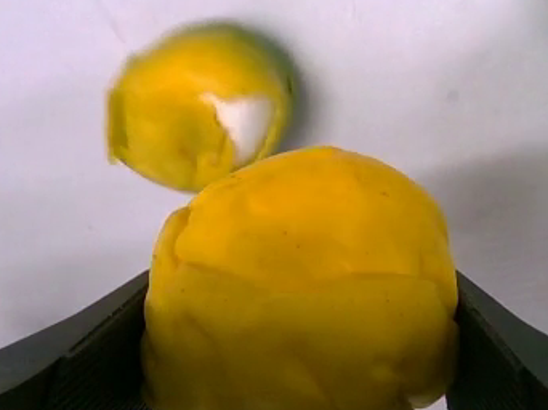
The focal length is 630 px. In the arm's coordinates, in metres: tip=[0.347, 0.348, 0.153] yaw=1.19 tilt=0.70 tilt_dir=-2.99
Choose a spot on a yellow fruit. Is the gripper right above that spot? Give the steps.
Yellow fruit: at (302, 335)
Going straight down, the gripper lands at: (442, 166)
Gap right in the picture ≈ 0.020 m, after correcting for the viewing angle (in raw pixels, the point is left of the landing spot)
Gap up in the picture ≈ 0.010 m, after correcting for the viewing angle (in raw pixels, the point is below the landing spot)
Picture right, in the arm's axes = (cos(yaw), sin(yaw)) = (cos(1.19), sin(1.19)) = (0.372, 0.928)
Picture up, in the arm's axes = (-sin(yaw), cos(yaw)) = (-0.928, 0.372)
Move = gap right * picture right + gap up * picture up = 0.020 * (0.372, 0.928) + 0.010 * (-0.928, 0.372) = (-0.002, 0.022) m
Goal = tip + move = (0.347, 0.348) + (-0.002, 0.022) = (0.345, 0.370) m
Length of the move = sqrt((-0.002)^2 + 0.022^2) = 0.022 m
Lined up (within 0.02 m)? 0.022 >= 0.02, so no
